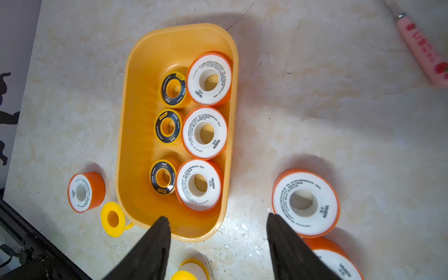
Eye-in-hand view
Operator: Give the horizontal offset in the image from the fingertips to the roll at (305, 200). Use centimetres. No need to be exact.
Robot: Looks like 11 cm to the right.
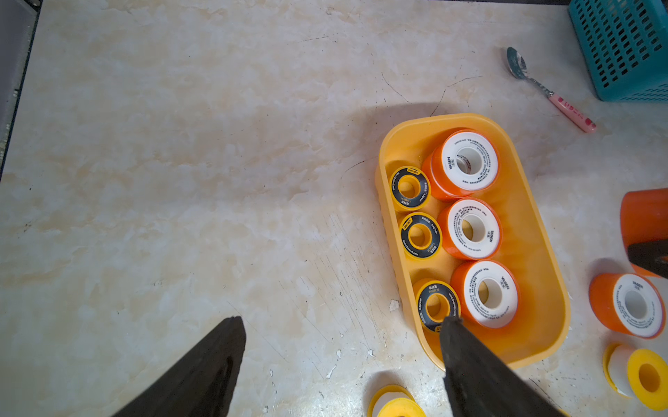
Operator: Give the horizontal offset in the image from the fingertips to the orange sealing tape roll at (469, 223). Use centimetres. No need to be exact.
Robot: Looks like 17 cm to the right.
